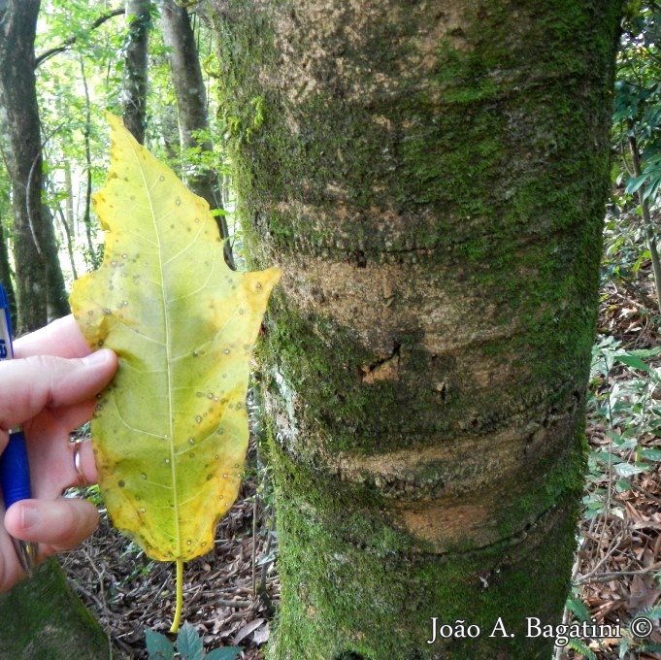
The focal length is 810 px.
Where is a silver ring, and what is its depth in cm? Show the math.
Pixel: (79, 462)
Edges: (76, 438), (82, 485)
Apparent span = √((82 - 76)² + (485 - 438)²) = 47 px
Physical span ≈ 2.2 cm
Depth = focal length × physical span / apparent span = 810 × 2.2 / 47 = 37.9 cm
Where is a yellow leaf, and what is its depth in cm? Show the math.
Pixel: (168, 357)
Edges: (117, 120), (180, 563)
Apparent span = √((180 - 117)² + (563 - 120)²) = 447 px
Physical span ≈ 16.7 cm
Depth = focal length × physical span / apparent span = 810 × 16.7 / 447 = 30.3 cm
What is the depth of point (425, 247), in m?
0.298
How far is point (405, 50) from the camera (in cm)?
28.2
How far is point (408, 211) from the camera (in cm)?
29.4
